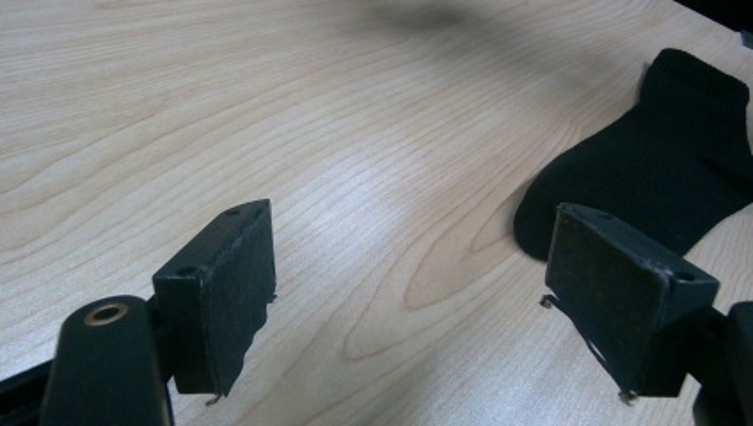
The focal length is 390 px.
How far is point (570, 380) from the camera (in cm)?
13.2
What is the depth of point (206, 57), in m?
0.199
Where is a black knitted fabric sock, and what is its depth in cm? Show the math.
Pixel: (659, 171)
Opposite edges: (598, 132), (701, 235)
Size in pixels = sqrt((701 - 598)**2 + (235 - 132)**2) = 146 px
Actual size ~ 7.6 cm
Depth = focal length * actual size / size in pixels = 390 * 7.6 / 146 = 20.3 cm
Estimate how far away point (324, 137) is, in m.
0.180
